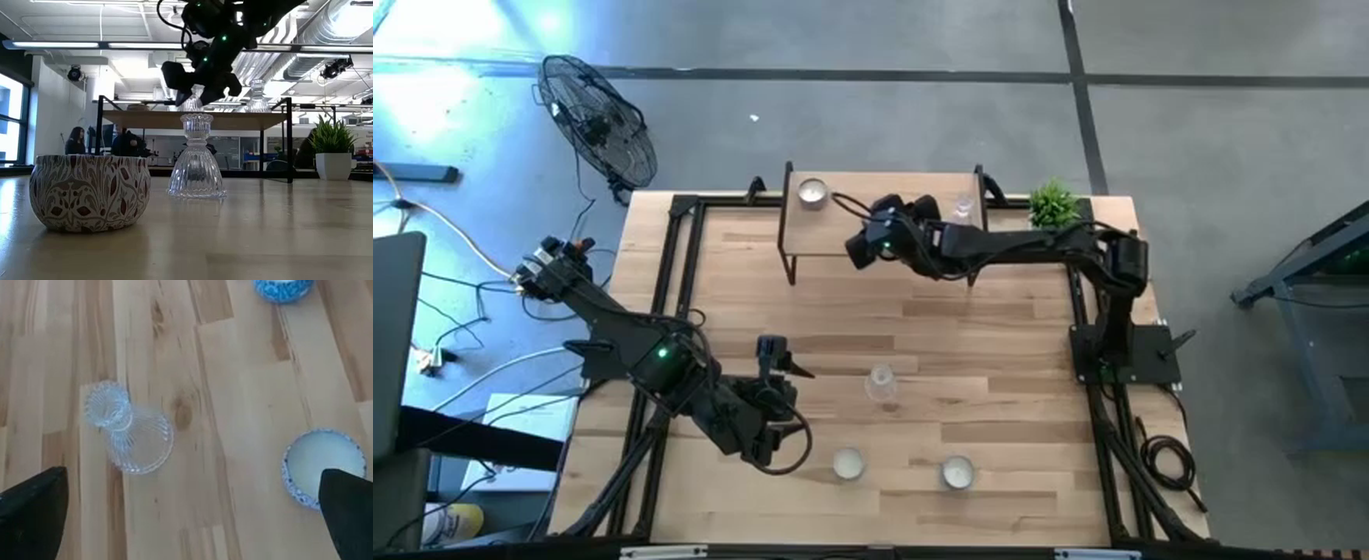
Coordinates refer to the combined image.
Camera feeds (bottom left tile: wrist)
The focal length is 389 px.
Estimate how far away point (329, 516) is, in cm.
10.3
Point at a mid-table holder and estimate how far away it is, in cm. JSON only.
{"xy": [125, 429], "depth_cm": 32.6}
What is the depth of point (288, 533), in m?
0.32
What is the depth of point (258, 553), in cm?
31.6
